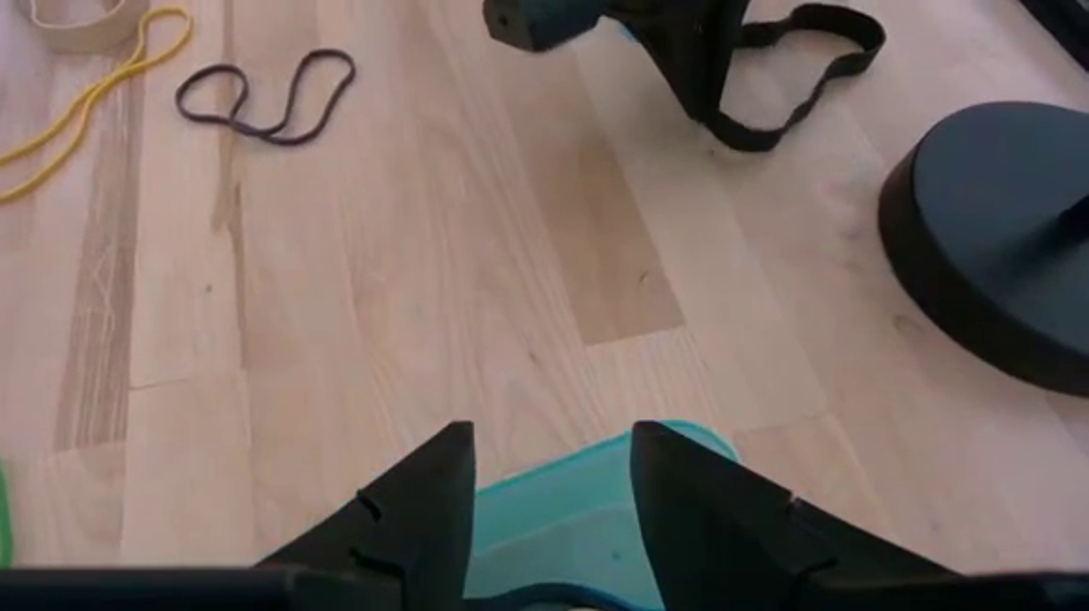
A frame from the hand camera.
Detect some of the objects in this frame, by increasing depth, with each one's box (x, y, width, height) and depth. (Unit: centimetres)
1. round black base: [879, 103, 210, 292], 26.7 cm
2. beige rubber band: [15, 0, 135, 54], 33.2 cm

